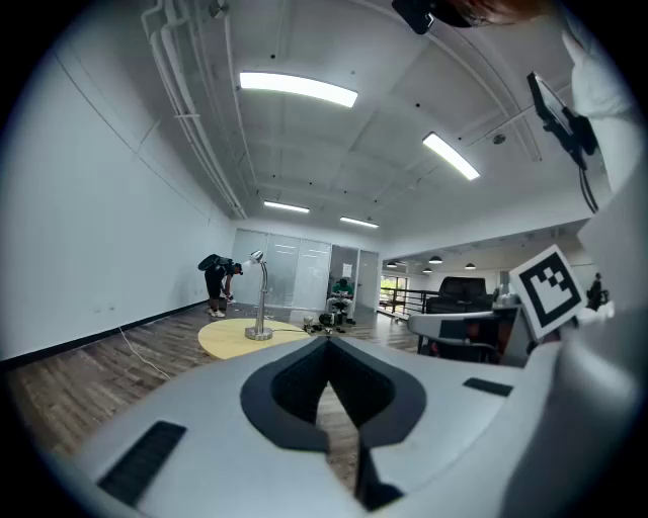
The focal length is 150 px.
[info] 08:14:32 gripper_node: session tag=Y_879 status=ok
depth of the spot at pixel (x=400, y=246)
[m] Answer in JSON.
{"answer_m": 5.27}

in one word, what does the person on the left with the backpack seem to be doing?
bending

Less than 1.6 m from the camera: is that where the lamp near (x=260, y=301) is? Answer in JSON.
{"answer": true}

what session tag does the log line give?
the tag is Y_879

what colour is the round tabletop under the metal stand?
the round tabletop is pale yellow.

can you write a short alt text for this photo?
a wide fisheye view of a bright office-like room with a round table, a metal stand and a couple of people in the background.

